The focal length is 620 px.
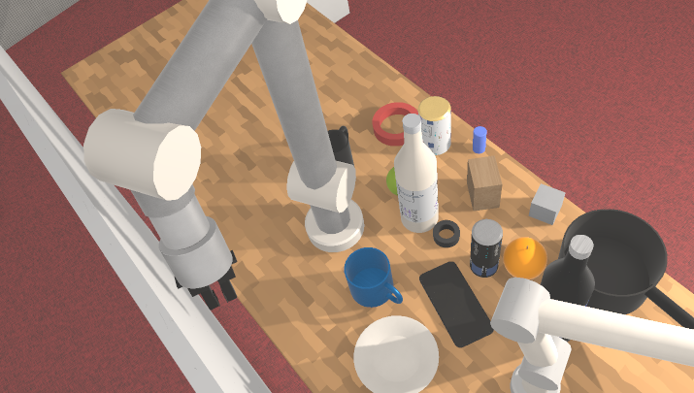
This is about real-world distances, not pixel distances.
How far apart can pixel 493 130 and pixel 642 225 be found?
4.079 feet

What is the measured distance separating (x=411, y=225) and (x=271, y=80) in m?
0.47

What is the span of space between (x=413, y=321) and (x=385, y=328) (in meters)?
0.05

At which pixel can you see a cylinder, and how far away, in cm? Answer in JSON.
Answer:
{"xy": [479, 140], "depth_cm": 127.5}

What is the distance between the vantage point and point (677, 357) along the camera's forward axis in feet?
2.50

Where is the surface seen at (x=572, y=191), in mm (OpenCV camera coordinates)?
(770, -16, 2095)

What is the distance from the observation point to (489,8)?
2.65 metres

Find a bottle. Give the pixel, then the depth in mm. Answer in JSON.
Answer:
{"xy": [416, 179], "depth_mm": 1074}

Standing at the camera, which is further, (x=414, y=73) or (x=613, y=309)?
(x=414, y=73)

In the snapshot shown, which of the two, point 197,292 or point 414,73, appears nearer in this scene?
point 197,292

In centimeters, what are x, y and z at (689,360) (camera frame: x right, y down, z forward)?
(42.8, 20.5, 76.1)

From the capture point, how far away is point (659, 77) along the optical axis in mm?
2313

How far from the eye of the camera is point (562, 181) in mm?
2122

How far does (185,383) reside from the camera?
75.38 inches

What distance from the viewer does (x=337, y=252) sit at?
123.0 cm

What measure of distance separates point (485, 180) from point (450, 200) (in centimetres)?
10.6

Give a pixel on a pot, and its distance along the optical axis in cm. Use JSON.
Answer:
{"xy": [625, 264], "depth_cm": 112.6}

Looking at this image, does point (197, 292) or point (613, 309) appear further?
point (613, 309)

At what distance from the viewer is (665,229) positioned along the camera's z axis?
1.97 meters

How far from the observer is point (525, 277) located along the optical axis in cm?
110.3
